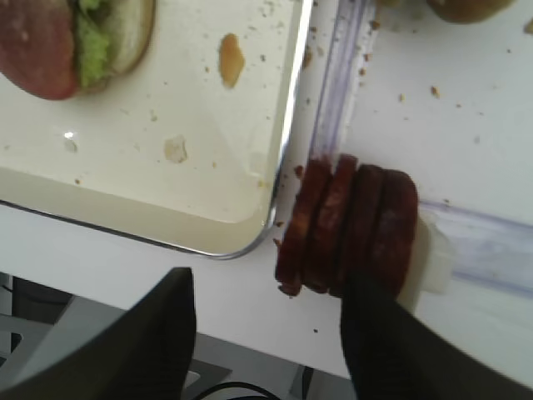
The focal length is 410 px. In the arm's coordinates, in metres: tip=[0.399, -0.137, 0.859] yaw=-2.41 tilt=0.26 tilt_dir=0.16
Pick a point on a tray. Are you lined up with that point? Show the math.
Tray: at (84, 160)
Spot straight below the gripper: (286, 257)
Error right in the picture ≈ -0.122 m
Error up in the picture ≈ 0.022 m
Picture right, in the arm's axes = (cos(yaw), sin(yaw)) = (cos(-2.41), sin(-2.41)) = (-0.744, -0.668)
Picture up, in the arm's axes = (-sin(yaw), cos(yaw)) = (0.668, -0.744)
Move = error right · picture right + error up · picture up = -0.122 · (-0.744, -0.668) + 0.022 · (0.668, -0.744) = (0.105, 0.065) m
Target = tip + move = (0.399, -0.137) + (0.105, 0.065) = (0.504, -0.072) m
Length of the move = √(0.105² + 0.065²) = 0.123 m
Lined up (within 0.02 m)? 0.123 ≥ 0.02, so no
